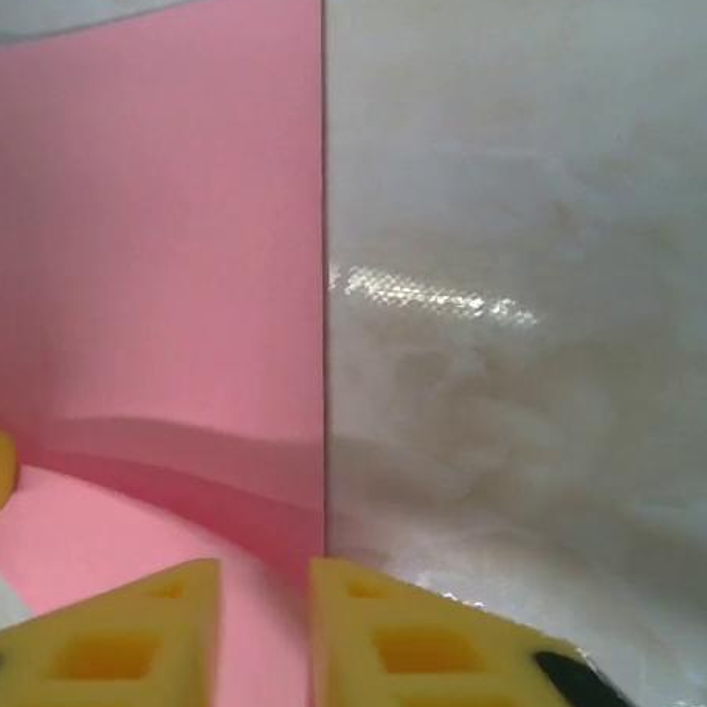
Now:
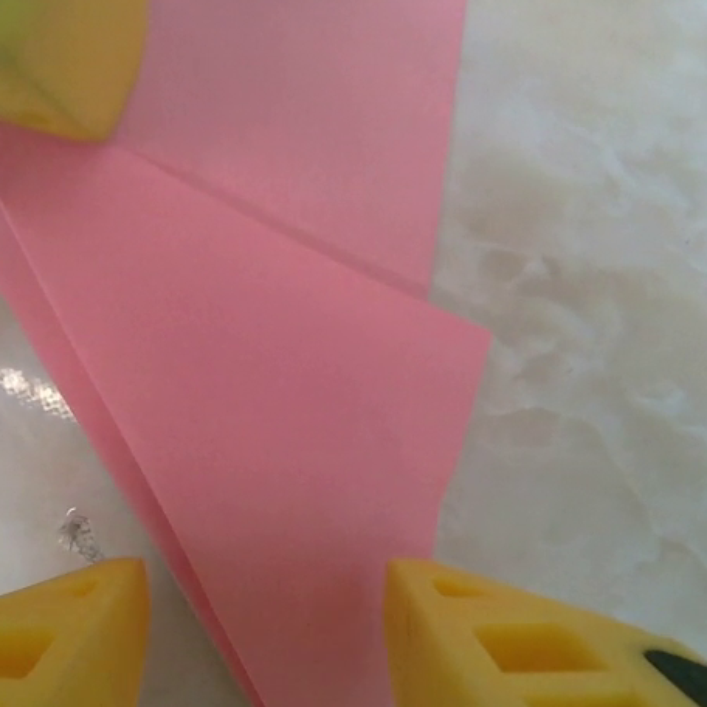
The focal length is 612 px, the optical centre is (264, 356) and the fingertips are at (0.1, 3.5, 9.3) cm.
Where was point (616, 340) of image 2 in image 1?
[597, 437]
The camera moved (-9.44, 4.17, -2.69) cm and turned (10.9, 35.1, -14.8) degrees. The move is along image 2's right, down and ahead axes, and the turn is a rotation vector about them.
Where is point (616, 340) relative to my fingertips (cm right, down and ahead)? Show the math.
In image 1: (597, 437)
Lens distortion: small
Corrected for the turn = (597, 437) rotated by (-10.9, -35.1, 14.8) degrees = (158, 578)
Shift in x = 158 - 616 = -458 px
Pixels from centre = 158 - 264 = -106 px
Depth = (focal length * move right - pixels from centre * move ahead) / shift = (612 * (-9.44) - (-106) * (-2.69)) / (-458) = (-5777.28 - 285.14) / (-458) = -6062.42 / (-458) = 13.2 cm
Right of the camera = (x - centre x) * depth / focal length = (616 - 264) * 13.2 / 612 = 7.6 cm
Down from the camera = (y - centre y) * depth / focal length = (340 - 356) * 13.2 / 612 = -0.3 cm
From the fingertips = (right, down, depth) - fingertips = (7.6, -0.3, 13.2) - (0.1, 3.5, 9.3) = (7.5, -3.8, 3.9) cm
Between the fingers? no
